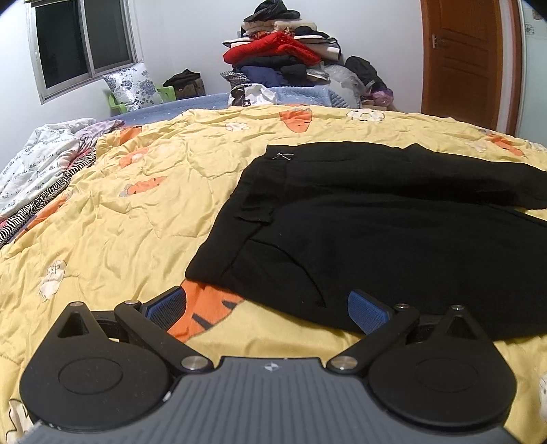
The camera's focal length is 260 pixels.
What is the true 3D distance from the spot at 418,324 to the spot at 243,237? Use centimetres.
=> About 19.7 centimeters.
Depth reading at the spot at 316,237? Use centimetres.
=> About 24.8 centimeters.
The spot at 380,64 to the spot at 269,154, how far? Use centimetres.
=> About 224.2 centimeters.
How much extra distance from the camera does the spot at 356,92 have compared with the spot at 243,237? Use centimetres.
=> About 146.7 centimeters.
